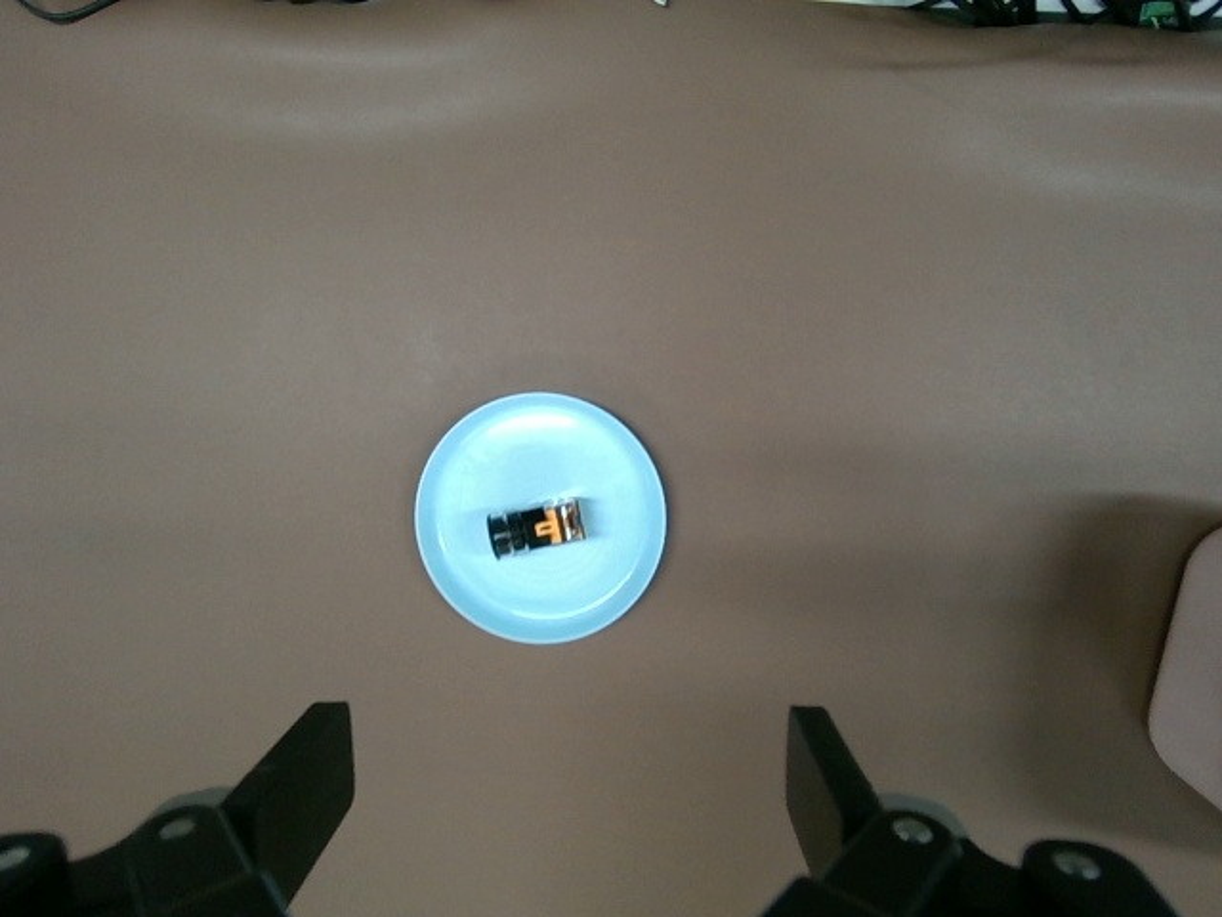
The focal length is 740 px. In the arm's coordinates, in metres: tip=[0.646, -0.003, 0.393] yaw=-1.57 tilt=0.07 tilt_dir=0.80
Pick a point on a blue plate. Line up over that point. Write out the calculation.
Blue plate: at (524, 449)
Going straight down, the gripper lands at: (631, 530)
Offset right in the picture ≈ -0.078 m
Offset up in the picture ≈ 0.062 m
Picture right, in the arm's axes = (cos(yaw), sin(yaw)) = (cos(-1.57), sin(-1.57)) = (0.001, -1.000)
Picture up, in the arm's axes = (-sin(yaw), cos(yaw)) = (1.000, 0.001)
Move = offset right × picture right + offset up × picture up = -0.078 × (0.001, -1.000) + 0.062 × (1.000, 0.001) = (0.062, 0.078) m
Goal = tip + move = (0.646, -0.003) + (0.062, 0.078) = (0.708, 0.075) m
Distance to move = √(0.062² + 0.078²) = 0.100 m
Lined up to begin with (within 0.02 m)? 0.100 ≥ 0.02, so no
